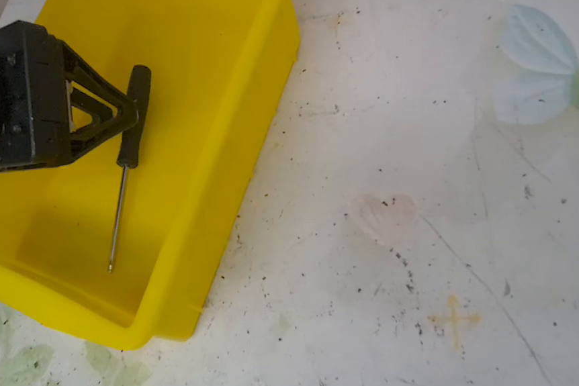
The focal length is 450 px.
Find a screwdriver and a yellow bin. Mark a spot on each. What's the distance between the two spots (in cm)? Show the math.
Screwdriver: pixel (141, 76), depth ≈ 34.9 cm
Yellow bin: pixel (177, 3), depth ≈ 35.5 cm
Difference in the image plane ≈ 6.2 cm
Depth difference = 35.5 - 34.9 = 0.6 cm
Total distance = √(difference in the image plane² + depth difference²) = √(6.2² + 0.6²) = 6.2 cm
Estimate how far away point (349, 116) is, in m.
0.308
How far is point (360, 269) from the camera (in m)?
0.271
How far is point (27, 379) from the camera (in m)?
0.311
